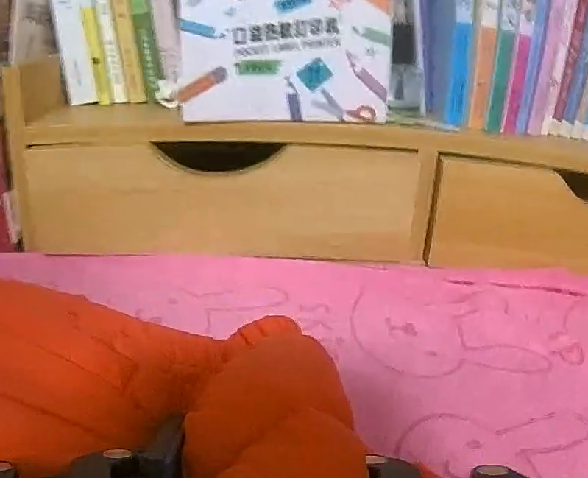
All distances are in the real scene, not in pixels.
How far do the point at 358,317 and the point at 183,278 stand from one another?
98 millimetres

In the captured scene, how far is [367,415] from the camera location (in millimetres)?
216

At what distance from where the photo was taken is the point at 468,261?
12.76 inches

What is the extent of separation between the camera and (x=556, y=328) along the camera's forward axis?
28.1cm

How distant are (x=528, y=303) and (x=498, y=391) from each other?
0.286 ft

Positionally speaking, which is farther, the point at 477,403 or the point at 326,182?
the point at 326,182

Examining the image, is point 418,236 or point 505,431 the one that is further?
point 418,236

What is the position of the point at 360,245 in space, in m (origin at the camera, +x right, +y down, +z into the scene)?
(0.039, 0.004, 0.324)

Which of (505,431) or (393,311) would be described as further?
(393,311)

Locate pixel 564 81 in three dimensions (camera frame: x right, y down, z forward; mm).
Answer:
(179, -108, 326)

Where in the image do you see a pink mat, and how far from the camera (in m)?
(495,328), 0.278 m

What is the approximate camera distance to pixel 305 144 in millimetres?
301

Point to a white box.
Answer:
[285, 41]

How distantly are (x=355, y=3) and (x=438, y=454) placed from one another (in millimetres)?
224

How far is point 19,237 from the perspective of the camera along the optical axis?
0.32 meters

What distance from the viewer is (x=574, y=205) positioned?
1.016ft

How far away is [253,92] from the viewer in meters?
0.29

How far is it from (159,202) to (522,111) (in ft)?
0.75

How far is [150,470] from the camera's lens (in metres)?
0.09
